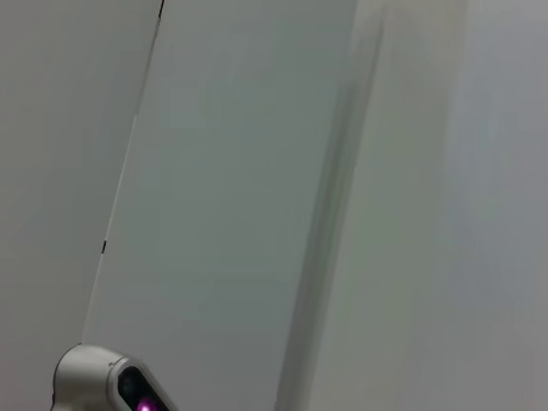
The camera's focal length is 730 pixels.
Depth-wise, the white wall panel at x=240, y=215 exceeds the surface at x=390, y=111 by nineteen centimetres.
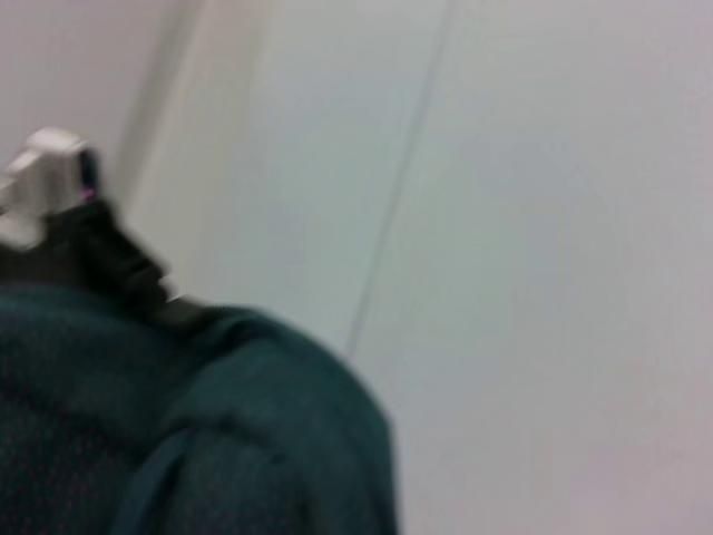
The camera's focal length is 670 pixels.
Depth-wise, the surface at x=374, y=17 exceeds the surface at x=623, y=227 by thirty-one centimetres.
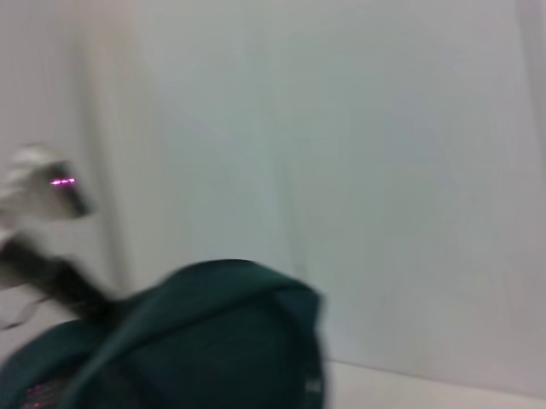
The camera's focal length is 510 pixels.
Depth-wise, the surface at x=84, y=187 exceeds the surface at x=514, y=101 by ninety-seven centimetres.
